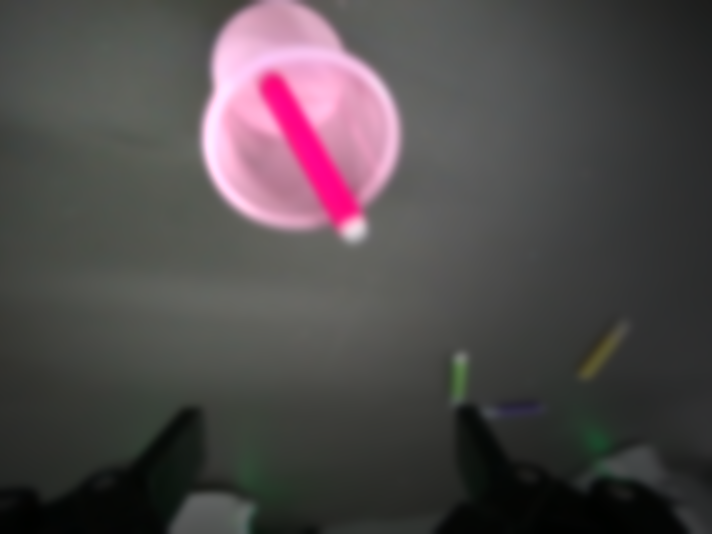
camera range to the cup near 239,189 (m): 0.214
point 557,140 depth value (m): 0.352
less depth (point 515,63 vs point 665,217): point 515,63
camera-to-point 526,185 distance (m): 0.376
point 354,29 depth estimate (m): 0.256
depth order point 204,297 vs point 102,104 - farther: point 204,297
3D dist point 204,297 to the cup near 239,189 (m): 0.184
